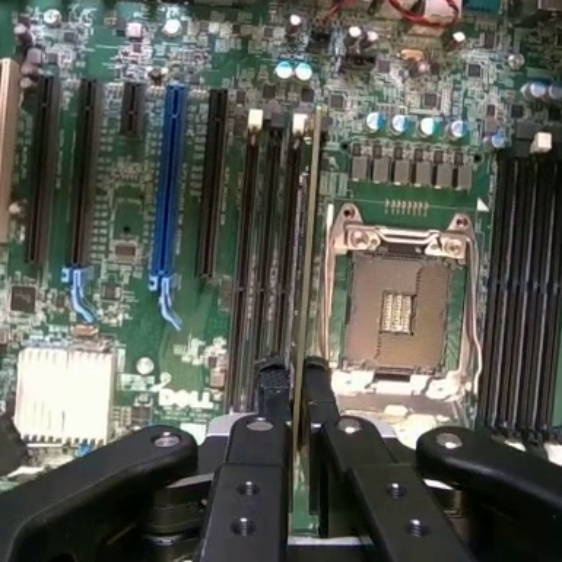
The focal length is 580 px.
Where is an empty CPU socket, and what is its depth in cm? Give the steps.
Position in the image: (393, 299)
Edge pixels: (392, 370), (402, 256)
Apparent span = √((402 − 392)² + (370 − 256)²) = 114 px
True span ≈ 5.6 cm
Depth = focal length × true span ÷ apparent span = 580 × 5.6 ÷ 114 = 28.5 cm
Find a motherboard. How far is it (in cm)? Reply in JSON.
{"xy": [130, 212], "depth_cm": 27.9}
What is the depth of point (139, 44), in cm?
27.9
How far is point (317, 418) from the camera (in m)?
0.122
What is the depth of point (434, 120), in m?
0.275
